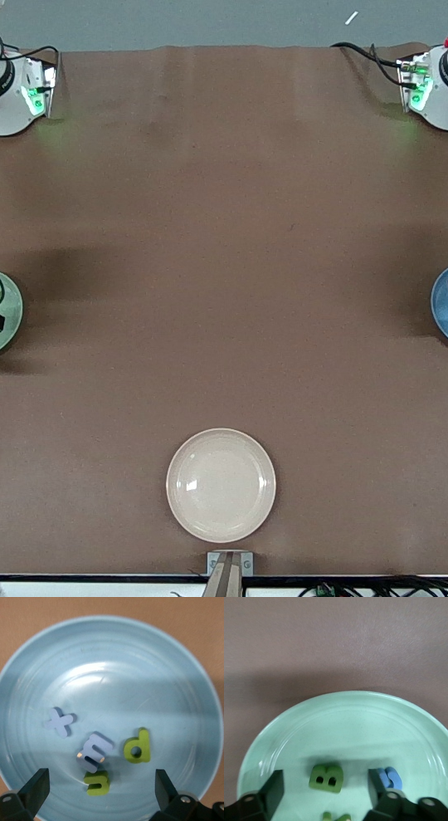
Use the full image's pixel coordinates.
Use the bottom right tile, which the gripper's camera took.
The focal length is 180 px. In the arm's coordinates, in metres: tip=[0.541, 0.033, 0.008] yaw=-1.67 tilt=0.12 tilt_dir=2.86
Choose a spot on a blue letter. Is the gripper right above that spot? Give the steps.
Blue letter: pixel (392, 778)
Going straight down, the gripper lands at: (325, 775)
Error right in the image ≈ 0.062 m
Error up in the image ≈ -0.006 m
Image right, in the arm's axes = (cos(yaw), sin(yaw)) = (cos(-1.67), sin(-1.67)) = (-0.099, -0.995)
Image up, in the arm's axes = (-sin(yaw), cos(yaw)) = (0.995, -0.099)
Move = error right × image right + error up × image up = 0.062 × (-0.099, -0.995) + (-0.006) × (0.995, -0.099) = (-0.012, -0.061) m
New position = tip + move = (0.541, 0.033) + (-0.012, -0.061) = (0.529, -0.028) m
Distance to move = √((-0.012)² + (-0.061)²) = 0.062 m
Lined up (within 0.02 m)? 0.062 ≥ 0.02, so no
